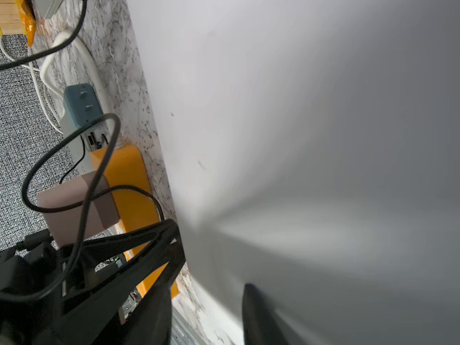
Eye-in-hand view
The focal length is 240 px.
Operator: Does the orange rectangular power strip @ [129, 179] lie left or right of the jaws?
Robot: left
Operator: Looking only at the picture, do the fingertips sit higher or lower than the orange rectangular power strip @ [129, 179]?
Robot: lower
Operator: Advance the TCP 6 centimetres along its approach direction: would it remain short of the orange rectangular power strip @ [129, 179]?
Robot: yep
